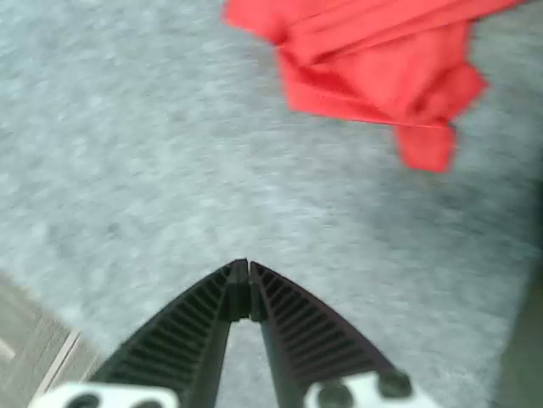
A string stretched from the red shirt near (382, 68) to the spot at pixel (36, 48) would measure 21.6 cm.
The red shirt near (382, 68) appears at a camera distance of 17.6 cm.
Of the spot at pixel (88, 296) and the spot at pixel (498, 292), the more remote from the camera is the spot at pixel (88, 296).
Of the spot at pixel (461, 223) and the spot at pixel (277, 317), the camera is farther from the spot at pixel (461, 223).
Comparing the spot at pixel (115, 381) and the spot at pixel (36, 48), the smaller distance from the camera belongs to the spot at pixel (115, 381).
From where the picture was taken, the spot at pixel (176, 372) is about 8.2 cm away.
